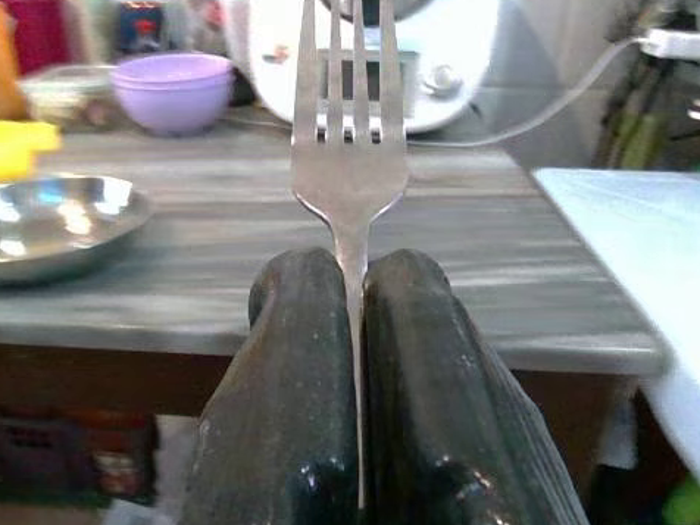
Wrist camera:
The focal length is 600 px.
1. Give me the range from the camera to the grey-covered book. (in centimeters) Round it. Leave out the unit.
not in the image
2. How far from the camera would you say point <515, 249> is? (in centimeters) Round it. Leave out the unit.
43
3. Where in the image can you see the fork?
<349, 175>
